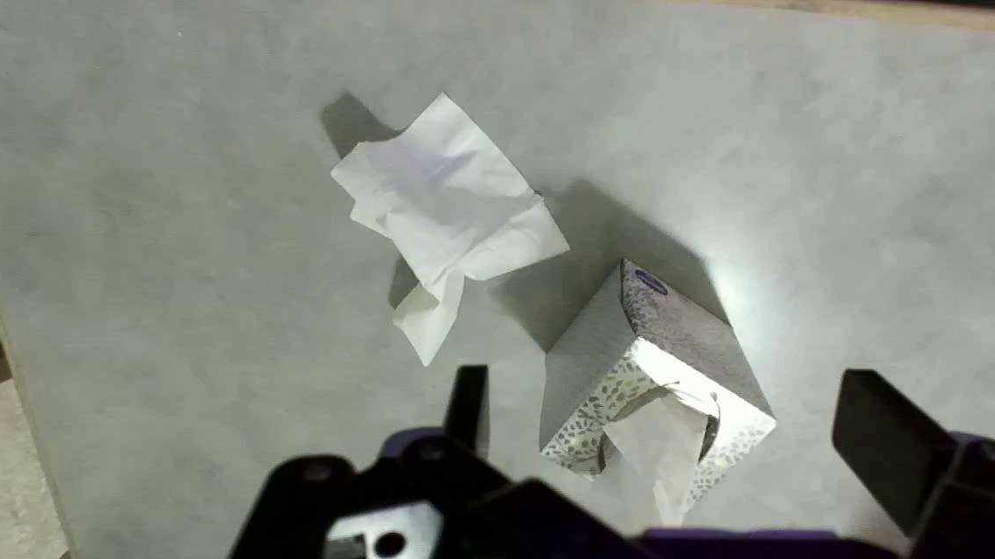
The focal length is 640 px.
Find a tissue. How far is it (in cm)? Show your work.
Location: (444, 197)
Edge pixels: (369, 142), (481, 279)
Apparent size = √((481 - 369)² + (279 - 142)²) = 177 px
Real size ≈ 12.2 cm
Distance = focal length · real size / apparent size = 640 · 12.2 / 177 = 44.1 cm
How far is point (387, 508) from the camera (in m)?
0.111
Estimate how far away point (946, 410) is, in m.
0.549
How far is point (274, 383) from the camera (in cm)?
57.8
